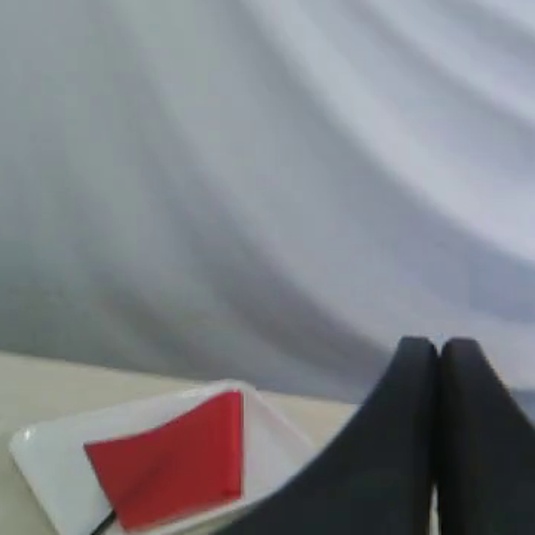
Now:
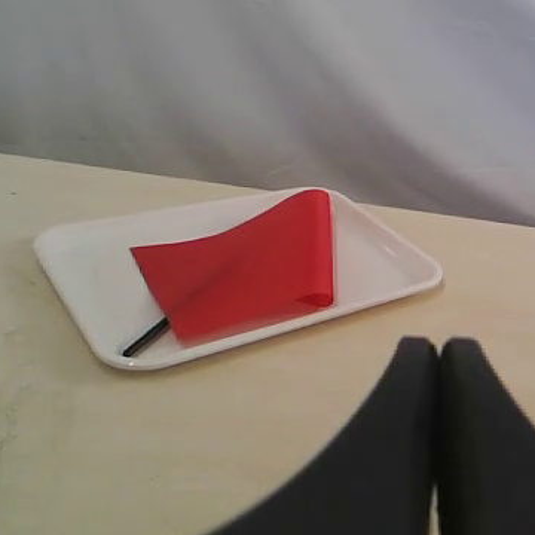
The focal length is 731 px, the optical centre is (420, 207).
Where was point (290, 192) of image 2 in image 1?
[210, 390]
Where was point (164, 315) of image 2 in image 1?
[112, 507]
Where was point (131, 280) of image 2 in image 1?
[86, 474]
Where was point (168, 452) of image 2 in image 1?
out of view
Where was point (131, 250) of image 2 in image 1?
[85, 446]
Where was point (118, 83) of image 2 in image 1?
[57, 245]
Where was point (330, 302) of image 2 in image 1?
[239, 495]
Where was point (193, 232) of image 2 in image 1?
[133, 427]
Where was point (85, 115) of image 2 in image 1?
[23, 270]
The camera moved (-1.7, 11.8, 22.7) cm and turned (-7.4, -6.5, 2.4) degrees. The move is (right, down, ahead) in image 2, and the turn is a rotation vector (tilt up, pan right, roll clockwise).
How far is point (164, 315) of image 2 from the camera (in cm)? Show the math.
Same point in image 1: (112, 507)
Lens distortion: small
With the camera's turn undone = (112, 507) rotated by (7.4, 6.5, -2.4) degrees = (226, 402)
Shift in y = 402 − 315 = 87 px
Pixels from centre = 402 − 207 = 195 px
Depth = (focal length × move down − pixels from centre × move ahead) ÷ shift = (731 × 11.8 − 195 × 22.7) ÷ 87 = (8625.8 − 4426.5) ÷ 87 = 4199.3 ÷ 87 = 48.3 cm
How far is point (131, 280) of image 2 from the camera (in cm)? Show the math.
Same point in image 1: (86, 474)
Lens distortion: small
With the camera's turn undone = (86, 474) rotated by (7.4, 6.5, -2.4) degrees = (201, 373)
Shift in y = 373 − 280 = 93 px
Pixels from centre = 373 − 207 = 166 px
Depth = (focal length × move down − pixels from centre × move ahead) ÷ shift = (731 × 11.8 − 166 × 22.7) ÷ 93 = (8625.8 − 3768.2) ÷ 93 = 4857.6 ÷ 93 = 52.2 cm
